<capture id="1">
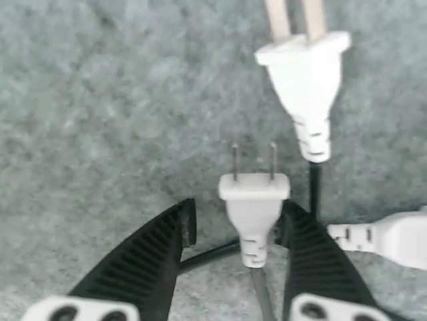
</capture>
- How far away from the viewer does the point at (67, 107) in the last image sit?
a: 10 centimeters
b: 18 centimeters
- a
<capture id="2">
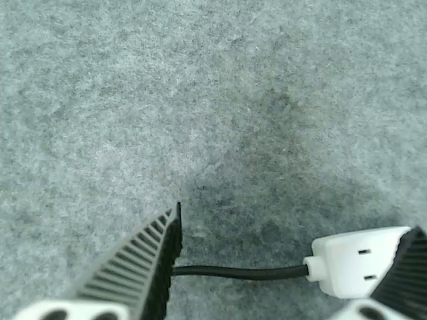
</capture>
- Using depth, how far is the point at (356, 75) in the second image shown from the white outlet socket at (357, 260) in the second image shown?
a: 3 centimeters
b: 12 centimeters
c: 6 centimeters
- b
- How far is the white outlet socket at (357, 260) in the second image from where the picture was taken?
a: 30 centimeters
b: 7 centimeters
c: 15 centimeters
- c
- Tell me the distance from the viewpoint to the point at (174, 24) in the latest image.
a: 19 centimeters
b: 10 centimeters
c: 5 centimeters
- a
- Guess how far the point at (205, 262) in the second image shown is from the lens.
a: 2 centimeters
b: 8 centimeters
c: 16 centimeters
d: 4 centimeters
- c
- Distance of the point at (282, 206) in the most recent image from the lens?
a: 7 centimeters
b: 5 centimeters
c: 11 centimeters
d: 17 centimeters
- d
